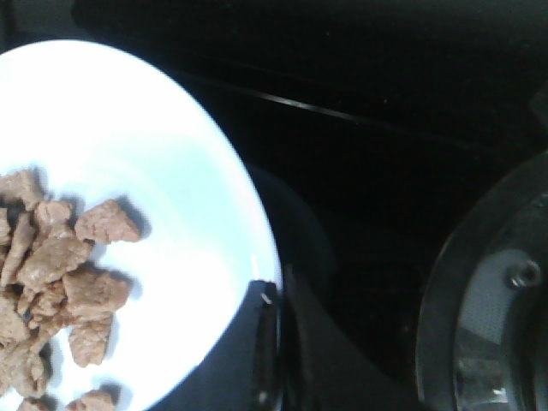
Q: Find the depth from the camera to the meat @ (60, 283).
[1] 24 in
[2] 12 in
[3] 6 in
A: 3
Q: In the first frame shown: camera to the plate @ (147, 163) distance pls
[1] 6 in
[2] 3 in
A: 1
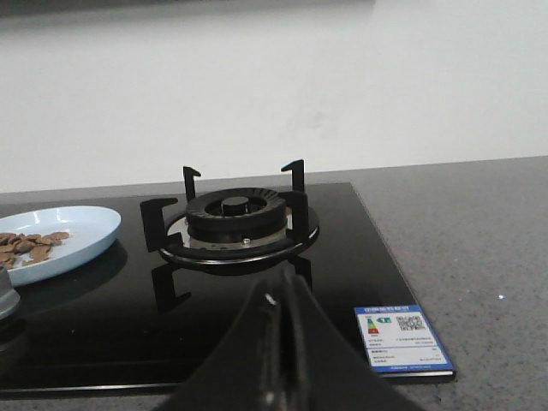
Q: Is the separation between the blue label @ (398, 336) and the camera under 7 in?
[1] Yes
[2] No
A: 2
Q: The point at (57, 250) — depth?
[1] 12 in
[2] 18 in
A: 2
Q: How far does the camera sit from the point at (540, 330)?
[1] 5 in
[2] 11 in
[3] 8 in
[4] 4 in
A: 2
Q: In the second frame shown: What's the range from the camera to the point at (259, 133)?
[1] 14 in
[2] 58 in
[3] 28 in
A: 3
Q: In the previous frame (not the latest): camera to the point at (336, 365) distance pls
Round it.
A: 3 in
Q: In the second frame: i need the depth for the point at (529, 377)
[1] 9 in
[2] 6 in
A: 1
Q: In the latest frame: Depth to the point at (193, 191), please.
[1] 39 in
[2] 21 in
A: 2
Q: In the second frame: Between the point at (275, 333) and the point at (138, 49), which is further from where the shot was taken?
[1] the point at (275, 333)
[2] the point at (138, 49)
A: 2
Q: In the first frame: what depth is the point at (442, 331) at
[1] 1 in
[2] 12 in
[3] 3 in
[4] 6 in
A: 4
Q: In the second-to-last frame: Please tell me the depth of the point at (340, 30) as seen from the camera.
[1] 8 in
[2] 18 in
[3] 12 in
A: 1
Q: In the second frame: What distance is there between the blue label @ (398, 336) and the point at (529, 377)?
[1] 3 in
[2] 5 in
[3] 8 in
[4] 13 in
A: 1
